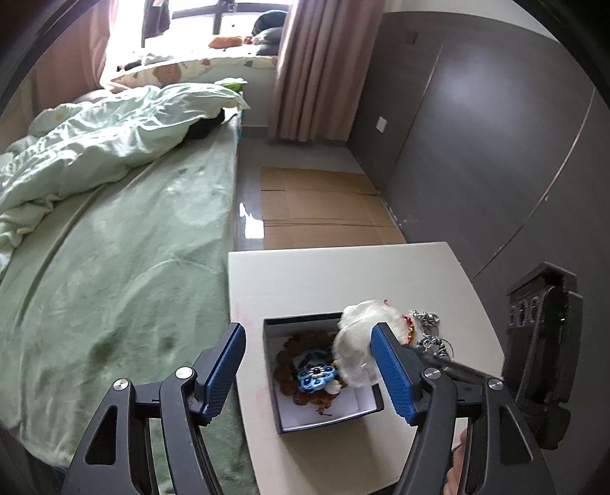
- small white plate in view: no
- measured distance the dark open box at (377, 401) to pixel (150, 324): 0.277 m
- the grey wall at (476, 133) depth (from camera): 0.579 m
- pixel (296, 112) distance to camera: 1.278 m
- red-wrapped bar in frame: no
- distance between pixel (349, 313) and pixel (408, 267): 0.239 m
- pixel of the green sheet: (126, 259)
